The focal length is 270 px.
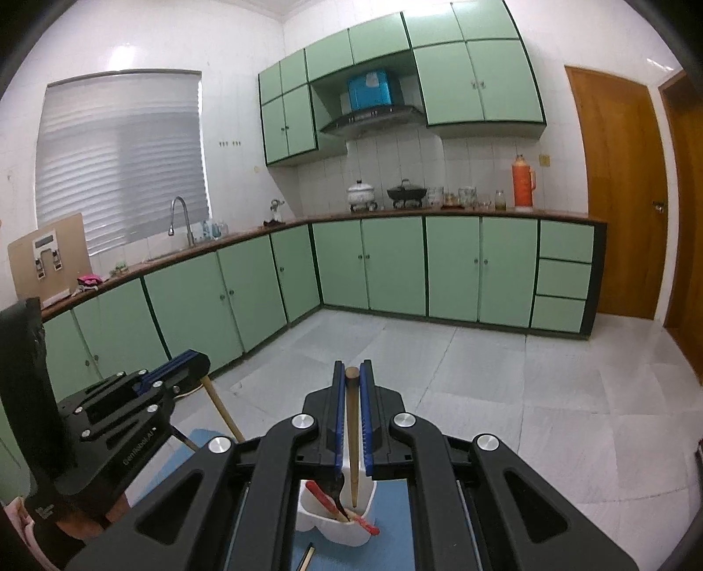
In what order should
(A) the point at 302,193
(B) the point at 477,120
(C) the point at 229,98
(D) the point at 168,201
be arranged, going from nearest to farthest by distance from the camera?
(B) the point at 477,120 → (D) the point at 168,201 → (C) the point at 229,98 → (A) the point at 302,193

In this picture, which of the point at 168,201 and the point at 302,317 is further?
the point at 302,317

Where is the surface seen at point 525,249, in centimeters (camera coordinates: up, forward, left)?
(29.5, 135.1, -103.7)

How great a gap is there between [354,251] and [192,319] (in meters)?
1.240

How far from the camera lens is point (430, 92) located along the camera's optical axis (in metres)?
1.336

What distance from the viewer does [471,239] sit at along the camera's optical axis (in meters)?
1.519

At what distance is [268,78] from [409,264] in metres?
2.258

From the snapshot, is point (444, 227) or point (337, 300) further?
point (337, 300)

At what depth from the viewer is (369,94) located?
5.496ft

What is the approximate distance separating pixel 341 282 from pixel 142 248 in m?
1.583

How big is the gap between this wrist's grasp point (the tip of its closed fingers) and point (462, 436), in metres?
1.057

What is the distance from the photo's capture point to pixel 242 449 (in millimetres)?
66

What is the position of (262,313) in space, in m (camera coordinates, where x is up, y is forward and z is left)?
(-0.102, 1.801, 0.617)

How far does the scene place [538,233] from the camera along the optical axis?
4.173 feet

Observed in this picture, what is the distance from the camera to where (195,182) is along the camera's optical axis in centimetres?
172.1

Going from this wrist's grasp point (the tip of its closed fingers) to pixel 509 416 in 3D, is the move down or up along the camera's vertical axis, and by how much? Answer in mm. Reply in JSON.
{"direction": "down", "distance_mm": 481}

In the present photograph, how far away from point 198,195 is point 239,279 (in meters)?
0.871

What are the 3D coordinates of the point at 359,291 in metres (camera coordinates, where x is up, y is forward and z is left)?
(0.060, 2.137, -0.061)

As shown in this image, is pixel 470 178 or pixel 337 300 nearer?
pixel 470 178

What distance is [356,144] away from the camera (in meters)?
2.219

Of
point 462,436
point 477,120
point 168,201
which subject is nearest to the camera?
point 462,436

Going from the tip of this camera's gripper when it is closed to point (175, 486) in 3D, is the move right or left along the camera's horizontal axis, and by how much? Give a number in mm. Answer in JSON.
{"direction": "left", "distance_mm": 44}

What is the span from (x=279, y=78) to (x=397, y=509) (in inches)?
114.51

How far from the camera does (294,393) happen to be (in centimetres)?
133.8

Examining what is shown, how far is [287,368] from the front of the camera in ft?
5.137

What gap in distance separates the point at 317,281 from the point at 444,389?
4.774ft

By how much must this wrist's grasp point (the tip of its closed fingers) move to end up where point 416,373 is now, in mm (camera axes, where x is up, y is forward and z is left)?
(-363, 1260, -346)
